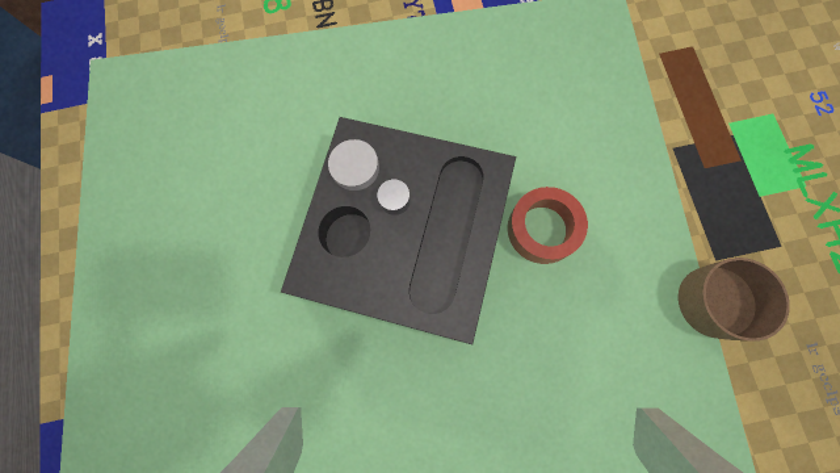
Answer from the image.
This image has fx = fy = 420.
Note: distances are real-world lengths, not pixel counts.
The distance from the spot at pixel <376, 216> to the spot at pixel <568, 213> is 128 millimetres.
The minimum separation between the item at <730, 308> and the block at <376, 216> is 126 millimetres.
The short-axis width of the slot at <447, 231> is 28 millimetres.
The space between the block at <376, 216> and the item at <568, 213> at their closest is 8 millimetres.
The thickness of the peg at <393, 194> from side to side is 19 millimetres.
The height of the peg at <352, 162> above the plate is 9 millimetres.
